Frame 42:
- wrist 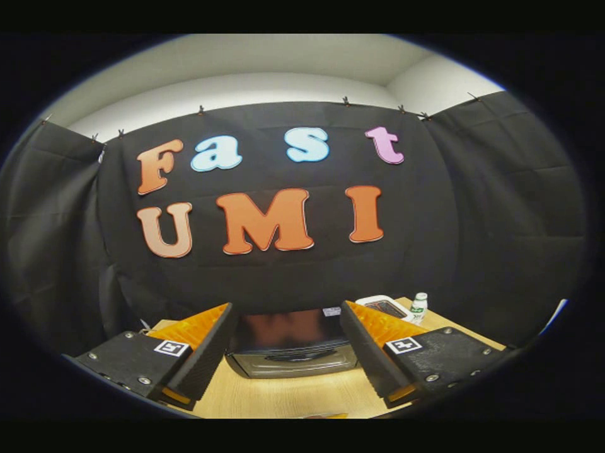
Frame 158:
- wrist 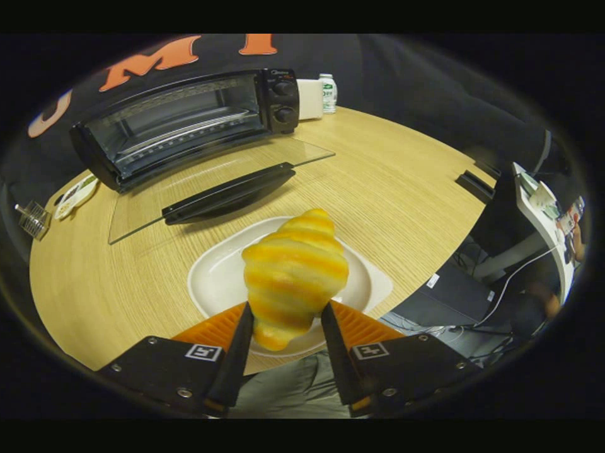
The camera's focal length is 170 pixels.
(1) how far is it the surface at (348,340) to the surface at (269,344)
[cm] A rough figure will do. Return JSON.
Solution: {"estimate_cm": 6}
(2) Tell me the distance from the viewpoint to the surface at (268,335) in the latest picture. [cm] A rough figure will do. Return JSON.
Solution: {"estimate_cm": 10}
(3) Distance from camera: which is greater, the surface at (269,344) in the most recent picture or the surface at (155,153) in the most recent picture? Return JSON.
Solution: {"estimate": "surface at (155,153) in the most recent picture"}
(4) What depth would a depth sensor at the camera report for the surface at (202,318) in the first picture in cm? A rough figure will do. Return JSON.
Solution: {"estimate_cm": 9}
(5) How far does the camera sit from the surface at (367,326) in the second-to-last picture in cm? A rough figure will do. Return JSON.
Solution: {"estimate_cm": 10}
